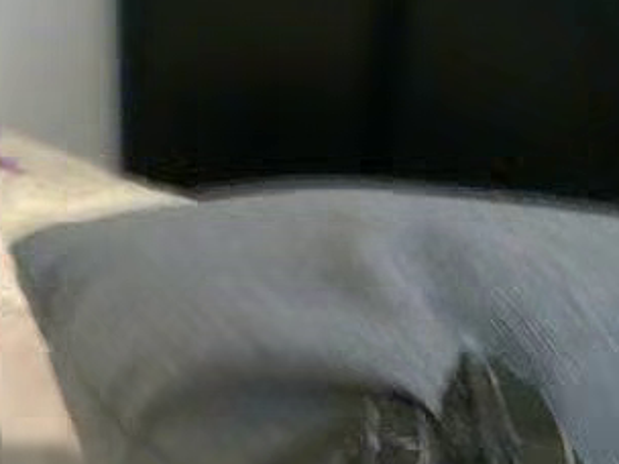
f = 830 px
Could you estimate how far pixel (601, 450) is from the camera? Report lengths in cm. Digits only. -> 10
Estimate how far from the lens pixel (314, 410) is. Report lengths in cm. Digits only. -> 11
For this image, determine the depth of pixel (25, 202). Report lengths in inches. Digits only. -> 39
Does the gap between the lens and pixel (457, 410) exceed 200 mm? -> Nope
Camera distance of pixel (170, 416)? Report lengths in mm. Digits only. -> 139
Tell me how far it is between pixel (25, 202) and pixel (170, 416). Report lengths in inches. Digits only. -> 35
